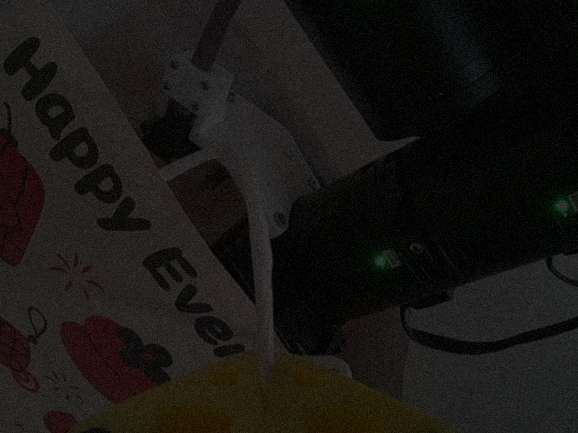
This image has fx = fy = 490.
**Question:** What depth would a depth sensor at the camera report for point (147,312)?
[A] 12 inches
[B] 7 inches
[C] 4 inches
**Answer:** B

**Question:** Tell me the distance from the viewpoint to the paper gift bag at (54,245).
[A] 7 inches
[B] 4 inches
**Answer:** A

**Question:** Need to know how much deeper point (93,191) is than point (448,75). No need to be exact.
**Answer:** 1 inch

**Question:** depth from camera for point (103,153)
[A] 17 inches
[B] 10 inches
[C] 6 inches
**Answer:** C

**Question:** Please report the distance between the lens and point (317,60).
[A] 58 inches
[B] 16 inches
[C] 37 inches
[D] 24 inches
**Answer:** D

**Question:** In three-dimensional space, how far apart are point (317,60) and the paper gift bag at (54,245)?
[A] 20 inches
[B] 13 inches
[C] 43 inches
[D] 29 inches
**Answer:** A

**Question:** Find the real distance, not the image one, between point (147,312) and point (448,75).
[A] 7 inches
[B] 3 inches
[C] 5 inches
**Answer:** C

